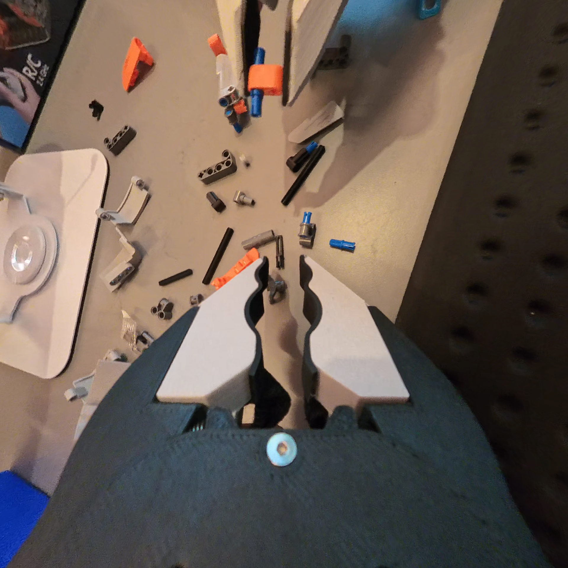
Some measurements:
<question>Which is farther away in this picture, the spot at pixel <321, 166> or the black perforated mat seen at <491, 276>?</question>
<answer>the spot at pixel <321, 166></answer>
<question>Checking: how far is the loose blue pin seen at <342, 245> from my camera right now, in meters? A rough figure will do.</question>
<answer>about 0.15m</answer>
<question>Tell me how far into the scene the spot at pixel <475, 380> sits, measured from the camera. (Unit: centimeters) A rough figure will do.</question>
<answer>about 11cm</answer>
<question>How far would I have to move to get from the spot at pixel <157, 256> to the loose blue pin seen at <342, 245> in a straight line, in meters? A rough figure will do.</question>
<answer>about 0.15m</answer>
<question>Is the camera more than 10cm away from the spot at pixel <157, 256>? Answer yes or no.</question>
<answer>yes</answer>
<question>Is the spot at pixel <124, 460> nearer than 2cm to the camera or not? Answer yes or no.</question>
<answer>no</answer>
